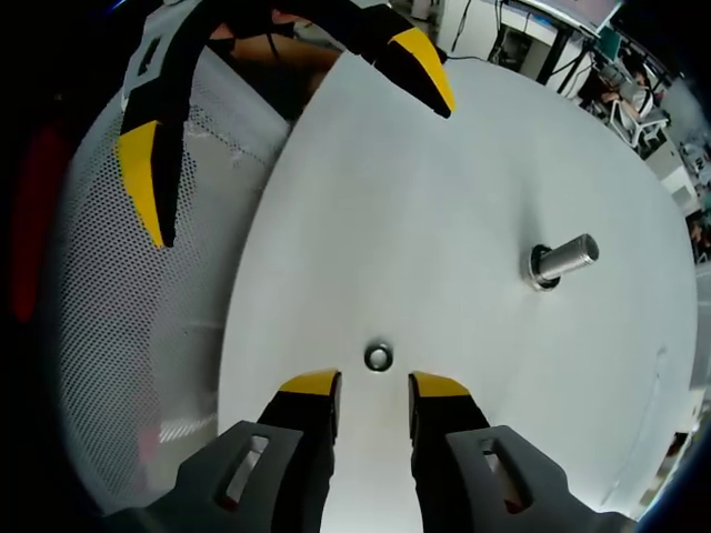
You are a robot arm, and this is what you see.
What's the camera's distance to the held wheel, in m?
Not in view
Do you have the bolt in sight?
Yes
